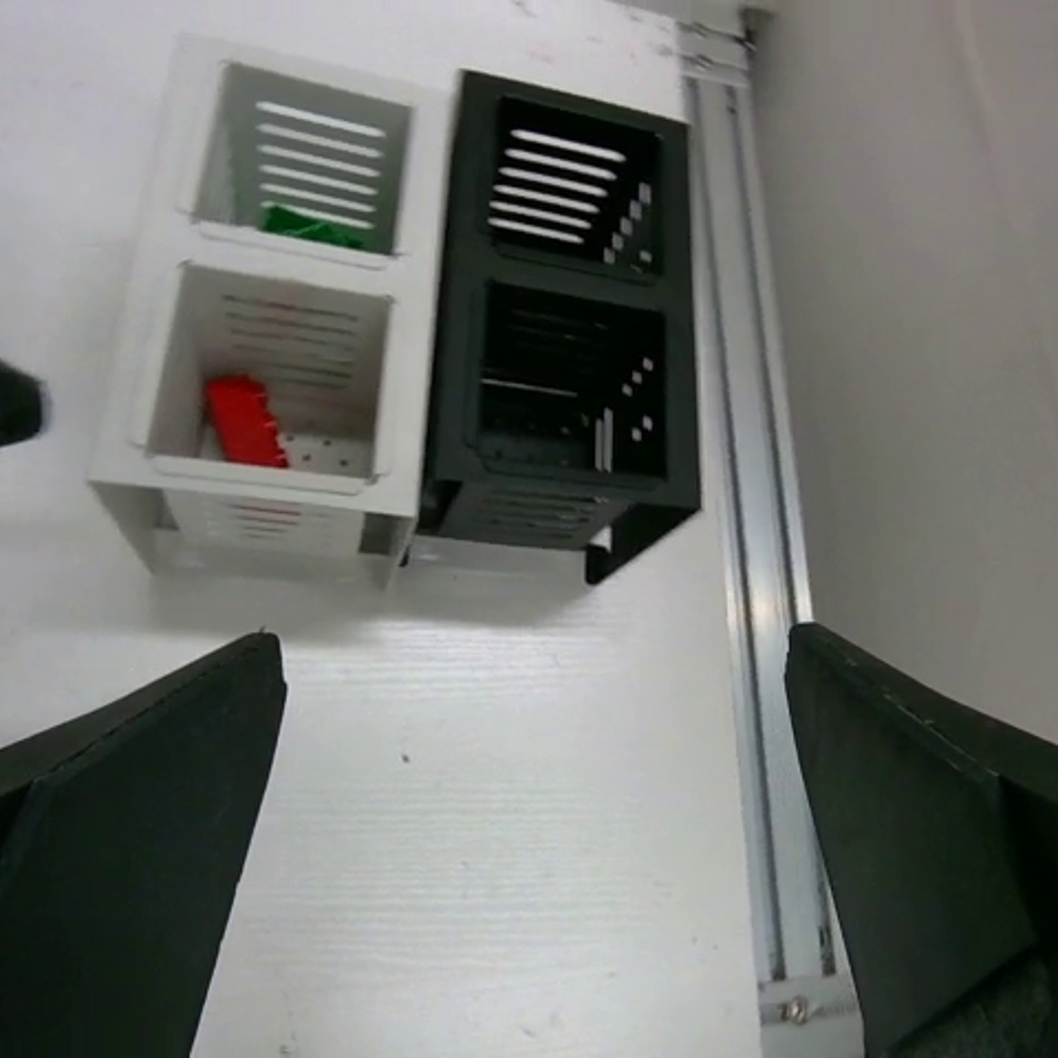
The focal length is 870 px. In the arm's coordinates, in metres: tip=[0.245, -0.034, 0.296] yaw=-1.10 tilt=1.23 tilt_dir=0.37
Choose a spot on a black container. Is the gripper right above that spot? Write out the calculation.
Black container: pixel (452, 309)
Where the gripper would land: (387, 774)
Gap right in the picture ≈ 0.002 m
Gap up in the picture ≈ 0.161 m
Picture right, in the arm's axes = (cos(yaw), sin(yaw)) = (cos(-1.10), sin(-1.10)) = (0.454, -0.891)
Picture up, in the arm's axes = (-sin(yaw), cos(yaw)) = (0.891, 0.454)
Move = gap right × picture right + gap up × picture up = 0.002 × (0.454, -0.891) + 0.161 × (0.891, 0.454) = (0.144, 0.071) m
Goal = tip + move = (0.245, -0.034) + (0.144, 0.071) = (0.389, 0.037) m
Distance to move = √(0.144² + 0.071²) = 0.161 m
Lined up (within 0.02 m)? 0.161 ≥ 0.02, so no
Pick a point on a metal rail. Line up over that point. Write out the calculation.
Metal rail: pixel (748, 488)
Where the gripper would land: (387, 774)
Gap right in the picture ≈ 0.202 m
Gap up in the picture ≈ 0.168 m
Picture right, in the arm's axes = (cos(yaw), sin(yaw)) = (cos(-1.10), sin(-1.10)) = (0.454, -0.891)
Picture up, in the arm's axes = (-sin(yaw), cos(yaw)) = (0.891, 0.454)
Move = gap right × picture right + gap up × picture up = 0.202 × (0.454, -0.891) + 0.168 × (0.891, 0.454) = (0.241, -0.104) m
Goal = tip + move = (0.245, -0.034) + (0.241, -0.104) = (0.486, -0.138) m
Distance to move = √(0.241² + (-0.104)²) = 0.262 m
Lined up before the move (within 0.02 m)? 0.262 ≥ 0.02, so no
